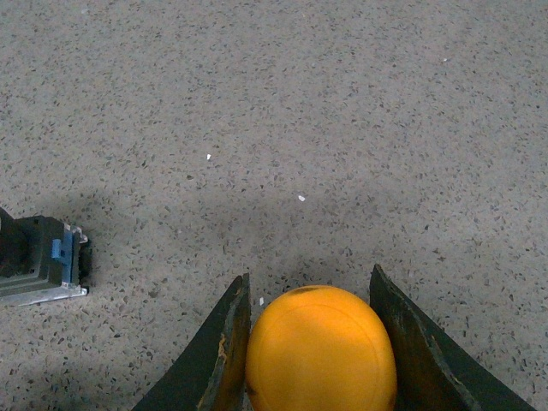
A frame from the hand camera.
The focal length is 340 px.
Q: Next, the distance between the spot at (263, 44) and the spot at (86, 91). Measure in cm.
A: It comes to 11.8 centimeters.
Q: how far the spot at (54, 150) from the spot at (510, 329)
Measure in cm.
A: That's roughly 25.4 centimeters.
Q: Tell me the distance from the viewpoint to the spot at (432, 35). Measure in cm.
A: Depth: 24.5 centimeters.
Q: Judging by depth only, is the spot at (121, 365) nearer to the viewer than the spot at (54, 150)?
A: yes
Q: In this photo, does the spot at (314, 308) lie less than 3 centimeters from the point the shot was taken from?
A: no
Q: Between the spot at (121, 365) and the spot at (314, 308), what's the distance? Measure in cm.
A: About 10.9 centimeters apart.
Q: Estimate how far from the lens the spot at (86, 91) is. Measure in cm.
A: It's 21.0 centimeters away.
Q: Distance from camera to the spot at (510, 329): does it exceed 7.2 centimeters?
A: yes
